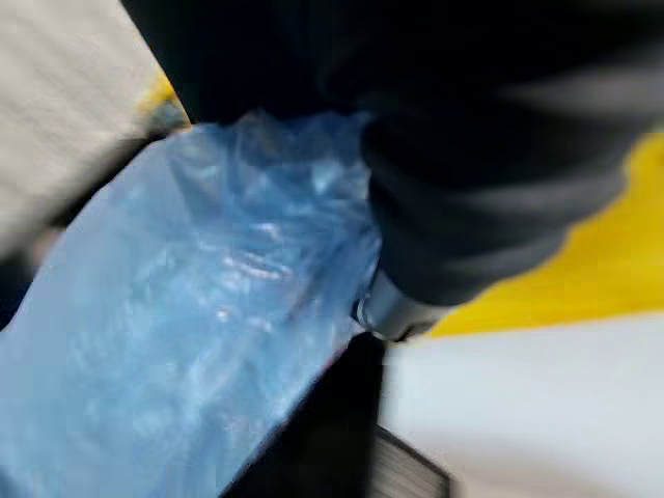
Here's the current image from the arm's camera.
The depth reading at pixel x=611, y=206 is 23.1cm.
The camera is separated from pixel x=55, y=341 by 11.5cm.
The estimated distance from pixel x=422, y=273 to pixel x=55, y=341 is 12.9cm.
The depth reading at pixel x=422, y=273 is 7.3cm.
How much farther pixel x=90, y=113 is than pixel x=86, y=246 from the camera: 40.6cm.
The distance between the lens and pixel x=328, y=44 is 4.9cm.
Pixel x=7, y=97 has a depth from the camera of 45.0cm.
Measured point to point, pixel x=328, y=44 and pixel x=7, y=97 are 64.9cm apart.
